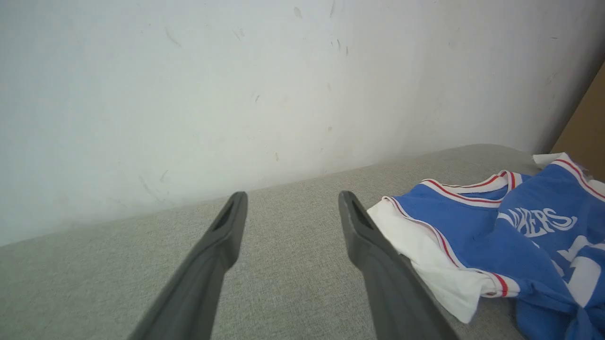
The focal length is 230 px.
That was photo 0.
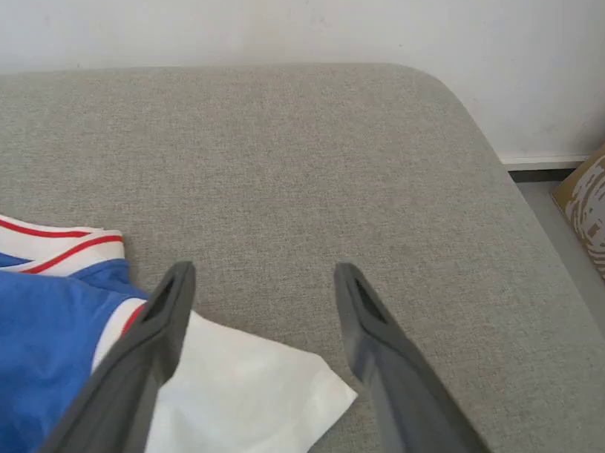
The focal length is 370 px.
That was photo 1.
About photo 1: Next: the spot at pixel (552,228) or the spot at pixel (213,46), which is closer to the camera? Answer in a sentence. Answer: Between the spot at pixel (552,228) and the spot at pixel (213,46), the one more in the foreground is the spot at pixel (213,46).
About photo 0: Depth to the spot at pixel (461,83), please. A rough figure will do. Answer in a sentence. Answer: The estimated depth of the spot at pixel (461,83) from the camera is 0.58 metres.
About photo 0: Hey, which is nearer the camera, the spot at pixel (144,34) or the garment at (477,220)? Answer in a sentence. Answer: Of the spot at pixel (144,34) and the garment at (477,220), the shallower in depth is the garment at (477,220).
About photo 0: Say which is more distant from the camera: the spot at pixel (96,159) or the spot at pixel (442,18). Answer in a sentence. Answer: Measured from the camera, the farther of the spot at pixel (96,159) and the spot at pixel (442,18) is the spot at pixel (442,18).
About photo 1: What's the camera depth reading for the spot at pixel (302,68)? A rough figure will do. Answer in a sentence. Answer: The range from the camera to the spot at pixel (302,68) is 0.40 metres.
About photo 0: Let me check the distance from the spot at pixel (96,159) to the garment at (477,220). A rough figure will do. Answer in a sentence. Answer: In the real scene, the spot at pixel (96,159) and the garment at (477,220) are separated by 0.59 metres, point to point.
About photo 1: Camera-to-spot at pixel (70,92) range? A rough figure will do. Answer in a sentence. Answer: The distance between the lens and the spot at pixel (70,92) is 0.32 metres.
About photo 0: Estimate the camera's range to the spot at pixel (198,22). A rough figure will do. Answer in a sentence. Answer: The spot at pixel (198,22) appears at a camera distance of 0.35 metres.
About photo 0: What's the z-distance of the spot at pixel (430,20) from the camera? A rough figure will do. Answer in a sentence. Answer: From the look of it, the spot at pixel (430,20) is 0.47 metres from the camera.
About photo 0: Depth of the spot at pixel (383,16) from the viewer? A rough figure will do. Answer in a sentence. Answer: From the look of it, the spot at pixel (383,16) is 0.43 metres from the camera.
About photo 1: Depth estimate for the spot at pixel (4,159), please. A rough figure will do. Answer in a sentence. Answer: Relative to the camera, the spot at pixel (4,159) sits at a depth of 0.26 metres.
